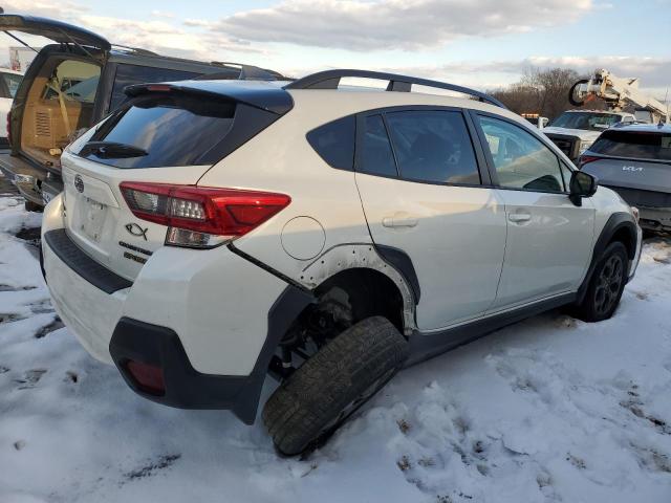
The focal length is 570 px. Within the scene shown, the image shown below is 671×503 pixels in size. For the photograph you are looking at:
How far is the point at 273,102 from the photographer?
2.44 meters

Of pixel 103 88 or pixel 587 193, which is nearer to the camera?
pixel 587 193

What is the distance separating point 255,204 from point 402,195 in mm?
813

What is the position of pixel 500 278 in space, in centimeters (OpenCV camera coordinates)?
(97, 16, 331)

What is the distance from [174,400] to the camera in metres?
2.15

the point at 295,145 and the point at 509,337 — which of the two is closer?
the point at 295,145

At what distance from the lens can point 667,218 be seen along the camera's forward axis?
22.9ft

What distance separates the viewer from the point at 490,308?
3.37 meters

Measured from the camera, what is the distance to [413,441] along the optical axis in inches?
108

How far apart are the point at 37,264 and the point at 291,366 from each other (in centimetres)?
326

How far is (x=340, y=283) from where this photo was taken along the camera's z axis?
8.63 ft

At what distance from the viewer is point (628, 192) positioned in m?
7.30

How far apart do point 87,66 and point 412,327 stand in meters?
6.30

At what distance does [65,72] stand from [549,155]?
5945 mm

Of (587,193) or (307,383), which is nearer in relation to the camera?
(307,383)

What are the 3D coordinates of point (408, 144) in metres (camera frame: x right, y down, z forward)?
(0.37, -0.55, 2.88)

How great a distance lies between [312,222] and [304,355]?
28.0 inches

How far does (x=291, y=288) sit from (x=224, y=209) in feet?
1.36

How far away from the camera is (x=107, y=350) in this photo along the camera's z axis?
2.31 metres

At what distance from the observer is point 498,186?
3305mm

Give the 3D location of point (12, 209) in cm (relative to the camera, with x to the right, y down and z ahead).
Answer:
(-400, -52, 700)

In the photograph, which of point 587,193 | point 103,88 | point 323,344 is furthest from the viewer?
point 103,88

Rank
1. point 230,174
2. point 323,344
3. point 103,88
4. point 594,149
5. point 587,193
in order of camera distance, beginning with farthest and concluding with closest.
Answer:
point 594,149 → point 103,88 → point 587,193 → point 323,344 → point 230,174
